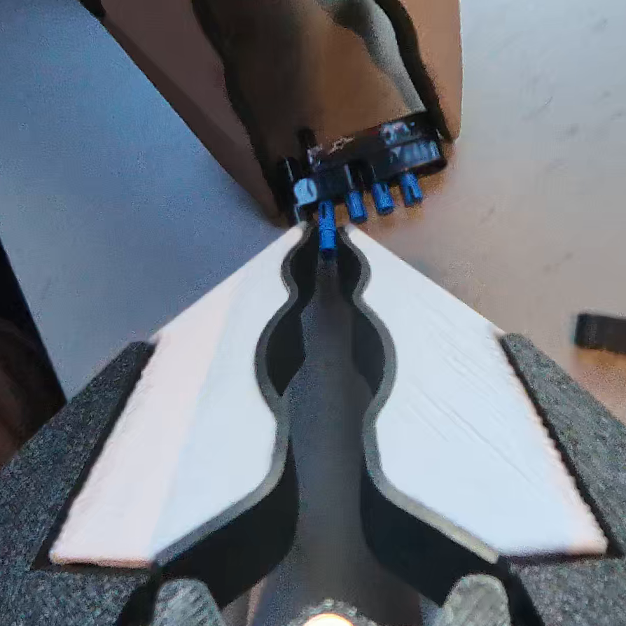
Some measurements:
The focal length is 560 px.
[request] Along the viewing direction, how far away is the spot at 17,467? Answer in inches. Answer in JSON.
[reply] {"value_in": 3.0}
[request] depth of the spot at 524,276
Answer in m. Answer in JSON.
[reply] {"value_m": 0.147}
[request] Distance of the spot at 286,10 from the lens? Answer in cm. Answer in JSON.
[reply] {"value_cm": 18.1}
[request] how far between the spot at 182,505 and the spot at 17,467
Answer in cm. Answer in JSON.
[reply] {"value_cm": 2.3}
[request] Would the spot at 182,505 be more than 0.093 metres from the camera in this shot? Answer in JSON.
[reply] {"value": false}
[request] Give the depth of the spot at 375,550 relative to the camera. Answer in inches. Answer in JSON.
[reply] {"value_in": 3.1}
